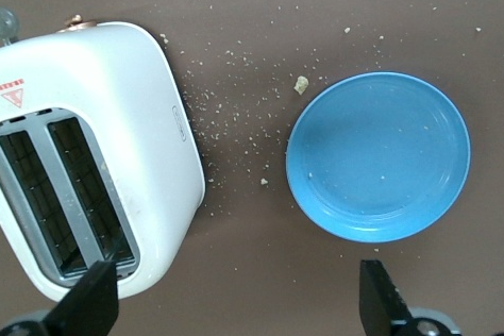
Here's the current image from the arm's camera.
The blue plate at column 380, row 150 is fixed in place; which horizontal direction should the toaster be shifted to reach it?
Right.
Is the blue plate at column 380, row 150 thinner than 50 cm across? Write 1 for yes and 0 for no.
1
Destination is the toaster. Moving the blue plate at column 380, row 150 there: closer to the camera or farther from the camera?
Closer.
